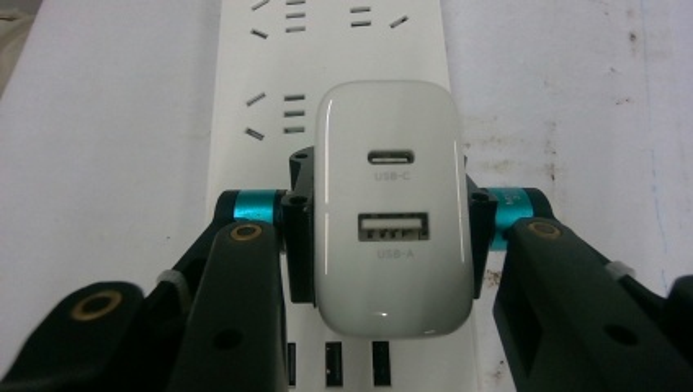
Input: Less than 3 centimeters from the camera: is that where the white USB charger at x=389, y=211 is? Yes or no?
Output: no
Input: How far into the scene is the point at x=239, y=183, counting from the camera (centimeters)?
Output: about 12.2 centimeters
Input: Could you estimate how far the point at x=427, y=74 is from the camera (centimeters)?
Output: about 12.6 centimeters
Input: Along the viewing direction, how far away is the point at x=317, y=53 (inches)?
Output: about 5.2 inches
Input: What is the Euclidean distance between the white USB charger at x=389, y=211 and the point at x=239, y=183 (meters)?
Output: about 0.063 meters
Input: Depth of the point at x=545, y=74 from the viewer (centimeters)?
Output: about 15.5 centimeters
